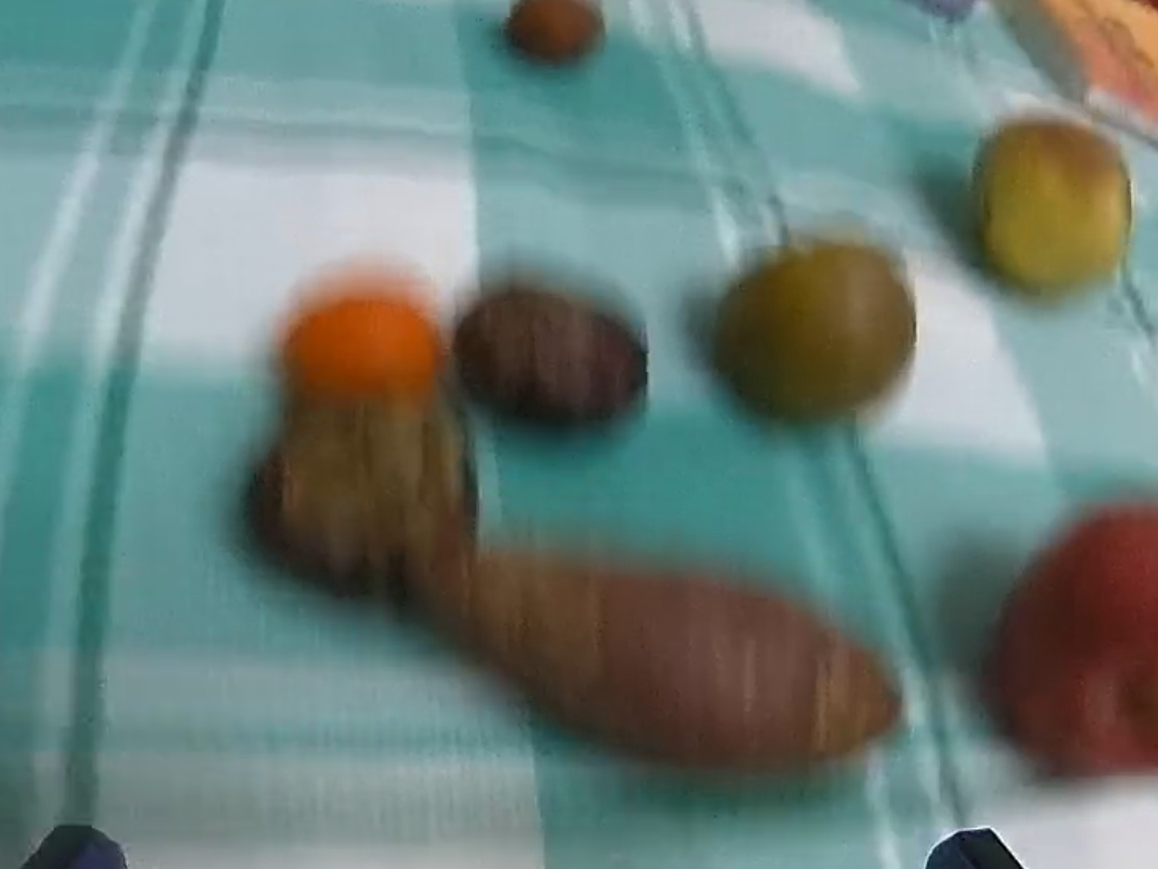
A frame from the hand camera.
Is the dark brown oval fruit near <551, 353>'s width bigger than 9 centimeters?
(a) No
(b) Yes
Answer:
(a) No
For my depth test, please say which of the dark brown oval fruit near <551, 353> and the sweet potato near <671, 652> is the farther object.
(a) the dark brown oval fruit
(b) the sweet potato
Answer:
(a) the dark brown oval fruit
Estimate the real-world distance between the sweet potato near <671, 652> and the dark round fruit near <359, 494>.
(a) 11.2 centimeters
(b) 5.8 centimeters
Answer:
(b) 5.8 centimeters
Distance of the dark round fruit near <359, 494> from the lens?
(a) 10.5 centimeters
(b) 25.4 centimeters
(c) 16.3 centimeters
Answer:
(c) 16.3 centimeters
